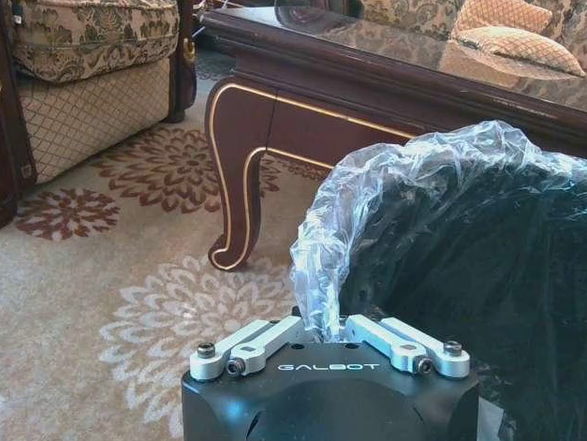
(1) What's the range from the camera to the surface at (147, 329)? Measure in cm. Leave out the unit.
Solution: 67.4
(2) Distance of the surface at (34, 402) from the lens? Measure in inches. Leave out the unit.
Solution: 21.0
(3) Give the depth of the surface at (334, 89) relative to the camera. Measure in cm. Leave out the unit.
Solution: 58.3
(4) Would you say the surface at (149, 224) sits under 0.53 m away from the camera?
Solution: No
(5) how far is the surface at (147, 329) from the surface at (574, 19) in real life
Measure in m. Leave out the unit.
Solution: 2.472
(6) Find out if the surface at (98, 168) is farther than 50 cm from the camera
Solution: Yes
